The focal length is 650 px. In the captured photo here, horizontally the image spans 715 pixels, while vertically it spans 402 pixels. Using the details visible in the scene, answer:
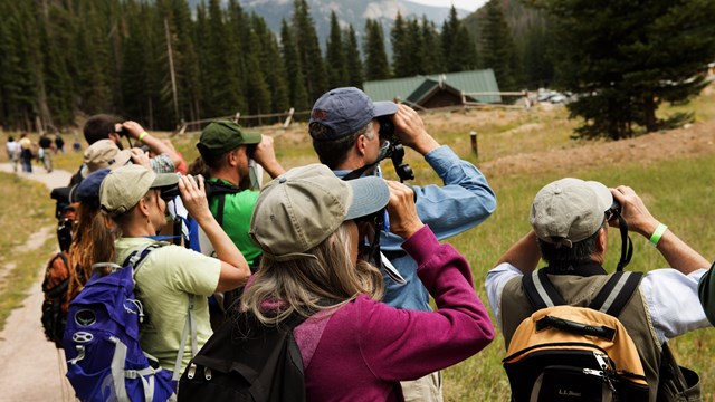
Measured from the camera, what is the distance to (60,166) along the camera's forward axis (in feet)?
121

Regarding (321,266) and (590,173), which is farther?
(590,173)

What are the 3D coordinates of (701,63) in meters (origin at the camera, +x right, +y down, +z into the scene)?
(10.72, -4.31, 20.22)

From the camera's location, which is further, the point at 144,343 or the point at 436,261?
the point at 144,343

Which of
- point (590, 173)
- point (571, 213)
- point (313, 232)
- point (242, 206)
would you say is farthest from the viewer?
point (590, 173)

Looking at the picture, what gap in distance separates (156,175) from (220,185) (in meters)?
0.58

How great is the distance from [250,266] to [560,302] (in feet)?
6.88

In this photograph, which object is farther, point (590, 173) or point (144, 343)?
point (590, 173)

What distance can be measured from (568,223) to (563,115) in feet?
129

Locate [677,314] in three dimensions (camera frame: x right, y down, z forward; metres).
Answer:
(1.22, 0.43, 2.47)

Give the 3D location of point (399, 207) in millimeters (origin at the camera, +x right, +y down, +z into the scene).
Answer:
(140, 21, 2166)

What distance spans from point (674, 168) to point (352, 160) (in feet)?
43.0

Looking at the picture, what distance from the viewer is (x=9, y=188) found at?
85.8ft

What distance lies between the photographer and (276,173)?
408 cm

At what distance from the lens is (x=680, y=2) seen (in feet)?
64.4

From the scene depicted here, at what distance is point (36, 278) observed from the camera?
1152cm

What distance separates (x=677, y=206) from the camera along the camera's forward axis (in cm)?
1047

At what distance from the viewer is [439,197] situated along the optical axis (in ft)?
9.39

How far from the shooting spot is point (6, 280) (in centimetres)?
1142

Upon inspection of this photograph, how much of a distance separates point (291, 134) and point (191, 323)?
120 ft

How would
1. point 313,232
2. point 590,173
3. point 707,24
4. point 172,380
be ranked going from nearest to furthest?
point 313,232 → point 172,380 → point 590,173 → point 707,24

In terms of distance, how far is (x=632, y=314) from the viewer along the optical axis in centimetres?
245

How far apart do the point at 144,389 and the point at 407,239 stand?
5.59 feet
